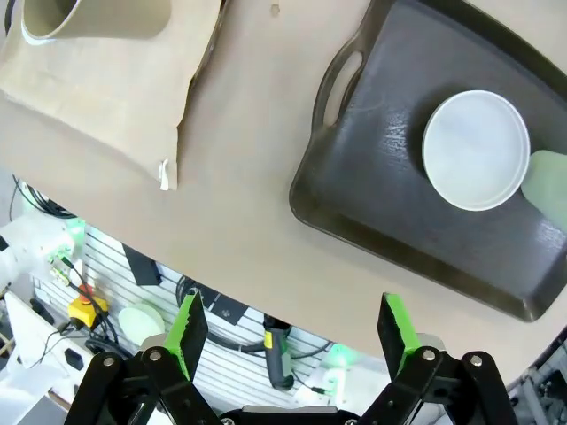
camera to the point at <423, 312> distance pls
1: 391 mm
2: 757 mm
1
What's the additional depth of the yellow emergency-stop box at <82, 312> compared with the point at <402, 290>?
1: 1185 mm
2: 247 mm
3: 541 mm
2
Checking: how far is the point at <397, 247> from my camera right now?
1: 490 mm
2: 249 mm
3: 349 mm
3
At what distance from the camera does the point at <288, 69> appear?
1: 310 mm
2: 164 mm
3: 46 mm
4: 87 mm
1
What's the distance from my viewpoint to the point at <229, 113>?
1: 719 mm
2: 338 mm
2
